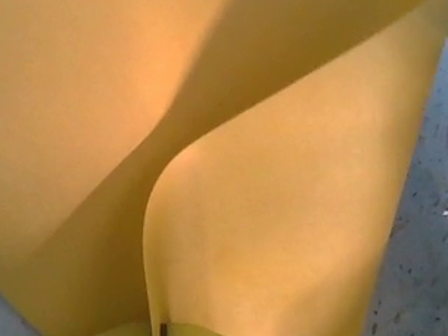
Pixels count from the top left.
In terms of distance to the camera, which is greater: the spot at pixel (275, 292) or the sheet at (52, 28)? Format: JSON
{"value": "spot at pixel (275, 292)"}

Which is closer to the camera if you compare the spot at pixel (45, 230) and the spot at pixel (356, 295)? Format: JSON
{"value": "spot at pixel (45, 230)"}

Please report the distance between the lens and the spot at pixel (107, 139). In centimetres, please. Format: JSON
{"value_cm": 8.4}

The spot at pixel (202, 47) — depth? In centimetres, please. Format: JSON
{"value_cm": 9.0}

What's the range from the camera to the spot at pixel (66, 297)? In centimetres, please. Format: JSON
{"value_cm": 8.5}

What's the range from the camera to the spot at pixel (86, 133)? In centimetres, please. Format: JSON
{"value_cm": 8.2}

